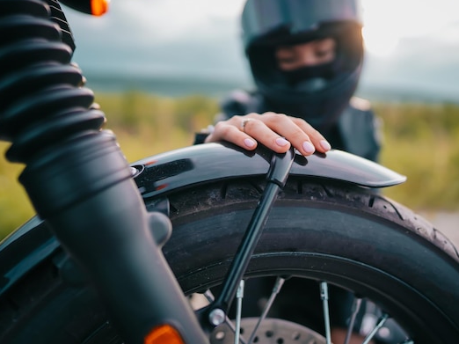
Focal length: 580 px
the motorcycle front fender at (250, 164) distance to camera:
61.8 centimetres
